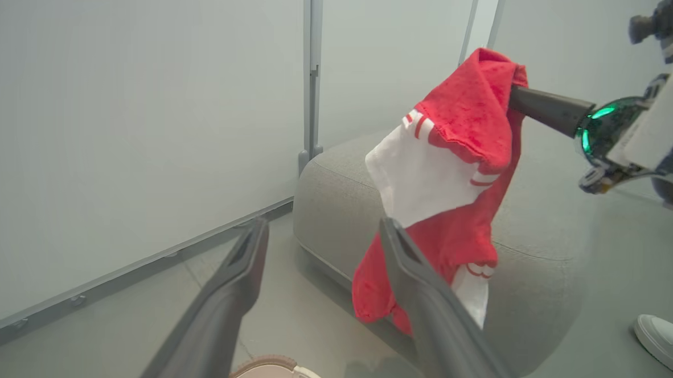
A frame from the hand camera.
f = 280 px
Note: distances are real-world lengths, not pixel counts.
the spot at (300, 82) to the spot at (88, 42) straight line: 51 cm
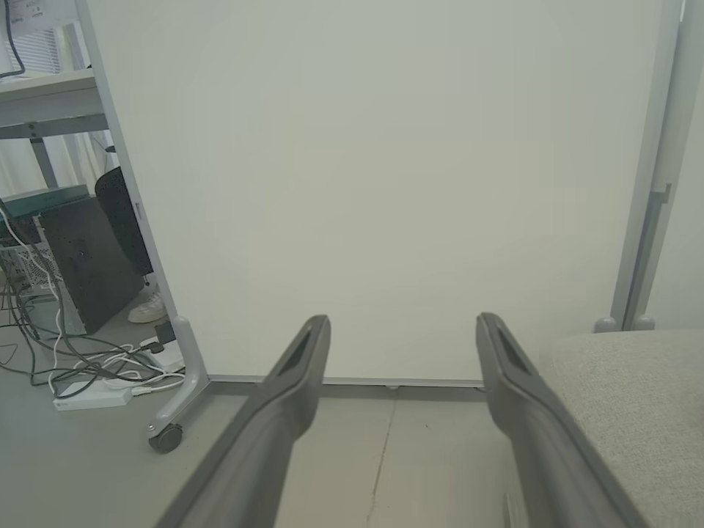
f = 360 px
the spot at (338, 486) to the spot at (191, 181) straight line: 64 cm
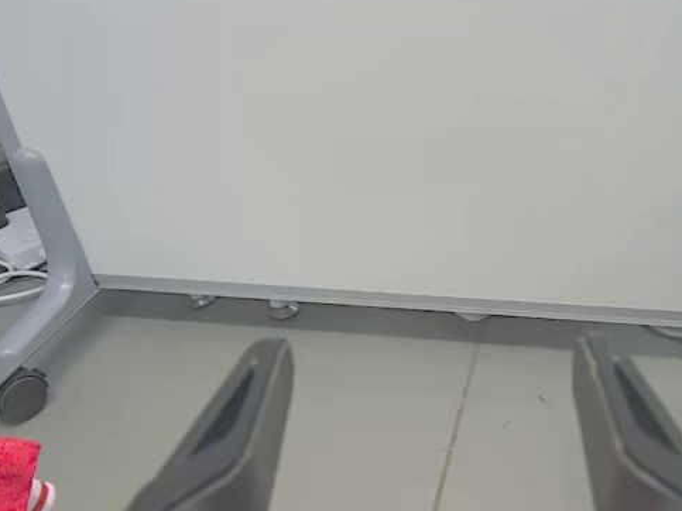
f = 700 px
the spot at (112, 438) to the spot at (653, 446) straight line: 73 cm
